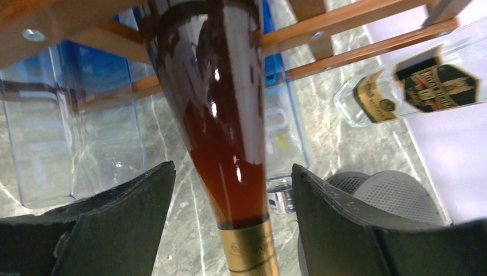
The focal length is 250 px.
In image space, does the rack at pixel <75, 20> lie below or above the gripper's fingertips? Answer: above
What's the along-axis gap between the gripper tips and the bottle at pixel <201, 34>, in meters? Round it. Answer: 0.03
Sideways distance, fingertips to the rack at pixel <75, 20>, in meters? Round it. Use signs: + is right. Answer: -0.06
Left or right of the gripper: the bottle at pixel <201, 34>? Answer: left
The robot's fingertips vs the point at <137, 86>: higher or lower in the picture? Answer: lower
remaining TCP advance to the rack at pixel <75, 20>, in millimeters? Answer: 19
